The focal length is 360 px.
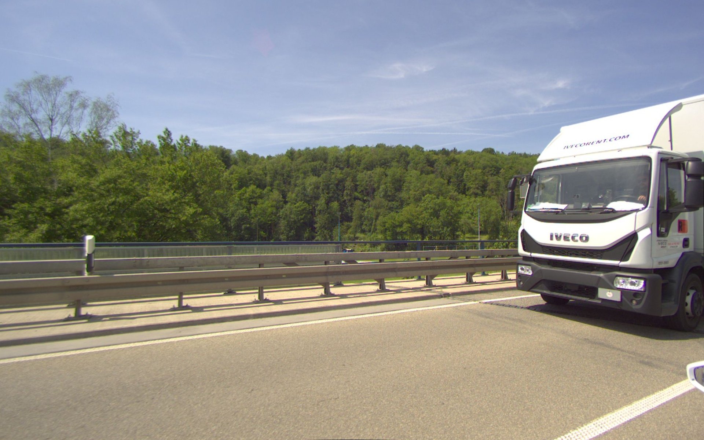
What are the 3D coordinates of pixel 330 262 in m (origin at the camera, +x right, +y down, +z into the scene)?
(-0.46, 0.74, 6.99)

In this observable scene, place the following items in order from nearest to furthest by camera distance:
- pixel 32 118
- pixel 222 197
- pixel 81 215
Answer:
pixel 81 215 → pixel 222 197 → pixel 32 118

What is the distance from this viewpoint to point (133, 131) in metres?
22.9

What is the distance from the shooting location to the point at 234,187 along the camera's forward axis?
25.1 meters

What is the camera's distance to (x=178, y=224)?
21.6 meters

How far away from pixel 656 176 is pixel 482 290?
385cm

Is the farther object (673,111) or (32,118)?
(32,118)

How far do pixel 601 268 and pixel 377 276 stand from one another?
4.13m

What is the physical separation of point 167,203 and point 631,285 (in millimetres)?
21072

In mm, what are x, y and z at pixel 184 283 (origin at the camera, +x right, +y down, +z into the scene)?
(-2690, 916, 5694)

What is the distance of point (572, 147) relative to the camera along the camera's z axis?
736cm

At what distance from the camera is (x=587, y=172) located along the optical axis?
6.80 m

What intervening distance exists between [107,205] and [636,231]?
24966mm

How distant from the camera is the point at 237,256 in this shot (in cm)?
633

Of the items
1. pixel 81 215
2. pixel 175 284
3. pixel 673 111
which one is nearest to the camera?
pixel 175 284

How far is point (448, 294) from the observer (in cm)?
767

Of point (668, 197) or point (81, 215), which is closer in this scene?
point (668, 197)

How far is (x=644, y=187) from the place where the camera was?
6.91m

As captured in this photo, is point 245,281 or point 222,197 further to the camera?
point 222,197

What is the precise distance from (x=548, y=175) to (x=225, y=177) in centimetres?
2288

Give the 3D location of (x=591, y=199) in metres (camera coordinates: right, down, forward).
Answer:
(5.02, -0.47, 7.63)

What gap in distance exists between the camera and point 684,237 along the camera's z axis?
5.66m

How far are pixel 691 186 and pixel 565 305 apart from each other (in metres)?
2.89
